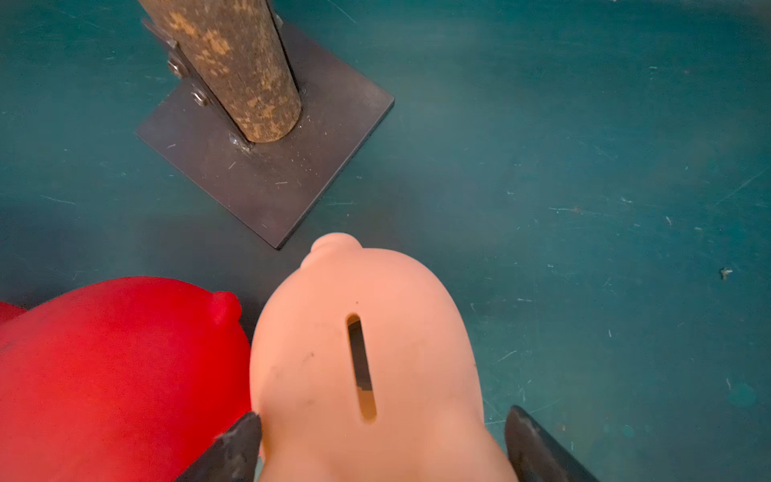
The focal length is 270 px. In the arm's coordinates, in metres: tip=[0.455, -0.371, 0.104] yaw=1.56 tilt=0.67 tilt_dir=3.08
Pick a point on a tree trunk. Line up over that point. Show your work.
Tree trunk: pixel (241, 70)
Where the gripper would land: (382, 401)
Gap right in the picture ≈ -0.074 m
Gap up in the picture ≈ 0.145 m
Picture right, in the arm's axes = (cos(yaw), sin(yaw)) = (cos(1.56), sin(1.56)) = (0.011, 1.000)
Picture up, in the arm's axes = (-sin(yaw), cos(yaw)) = (-1.000, 0.011)
Move = gap right × picture right + gap up × picture up = -0.074 × (0.011, 1.000) + 0.145 × (-1.000, 0.011) = (-0.146, -0.072) m
Target = tip + move = (0.455, -0.371) + (-0.146, -0.072) = (0.309, -0.443) m
Distance to move = √((-0.146)² + (-0.072)²) = 0.163 m
Lined up before moving (within 0.02 m)? 0.163 ≥ 0.02, so no
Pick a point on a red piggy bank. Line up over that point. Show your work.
Red piggy bank: pixel (116, 375)
Where the gripper would land: (382, 401)
Gap right in the picture ≈ -0.099 m
Gap up in the picture ≈ 0.007 m
Picture right, in the arm's axes = (cos(yaw), sin(yaw)) = (cos(1.56), sin(1.56)) = (0.011, 1.000)
Picture up, in the arm's axes = (-sin(yaw), cos(yaw)) = (-1.000, 0.011)
Move = gap right × picture right + gap up × picture up = -0.099 × (0.011, 1.000) + 0.007 × (-1.000, 0.011) = (-0.008, -0.099) m
Target = tip + move = (0.455, -0.371) + (-0.008, -0.099) = (0.447, -0.470) m
Distance to move = √((-0.008)² + (-0.099)²) = 0.099 m
Lined up before moving (within 0.02 m)? 0.099 ≥ 0.02, so no
